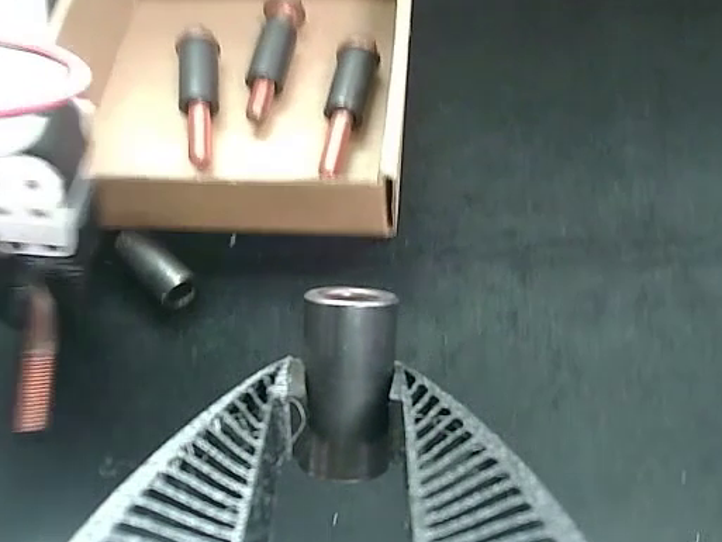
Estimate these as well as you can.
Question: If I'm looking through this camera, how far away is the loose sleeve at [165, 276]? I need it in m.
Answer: 0.249 m.

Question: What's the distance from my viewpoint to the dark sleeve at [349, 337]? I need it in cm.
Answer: 12.0 cm.

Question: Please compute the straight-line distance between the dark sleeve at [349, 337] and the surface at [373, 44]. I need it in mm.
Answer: 215 mm.

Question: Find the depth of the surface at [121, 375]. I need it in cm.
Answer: 25.4 cm.

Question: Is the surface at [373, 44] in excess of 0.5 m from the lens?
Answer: No.

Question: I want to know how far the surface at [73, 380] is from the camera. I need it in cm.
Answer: 25.4 cm.

